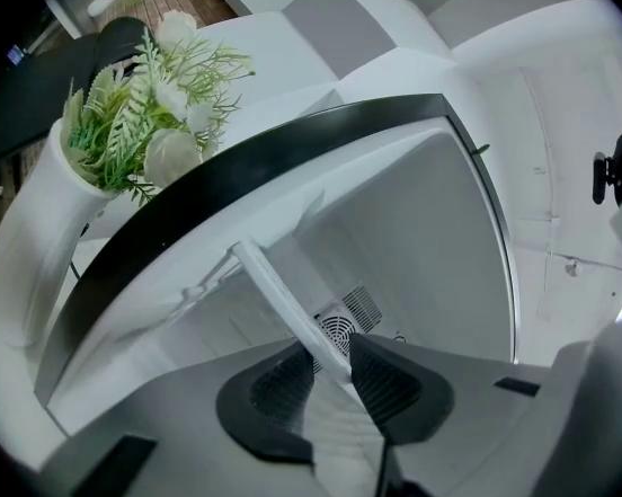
Quick one: the spot at (458, 265) nearer the lens than the spot at (347, 313)? -> yes
In this picture, how far from the camera is the round fan grille at (336, 329)? (in centimeters) -> 25.9 cm
Which is at a greater distance from the camera, the spot at (440, 257) or the spot at (275, 257)? -> the spot at (275, 257)
Range to the spot at (327, 245)? (in centimeters) -> 26.8 cm
How far is the spot at (345, 148) from me, looking through this camera? (in centimeters) -> 6.2 cm
From the camera, how far is the spot at (371, 253)? (in centimeters) -> 25.7 cm
Could you work out the distance between the round fan grille at (336, 329) and the spot at (327, 245)? (in centimeters) -> 14.0 cm
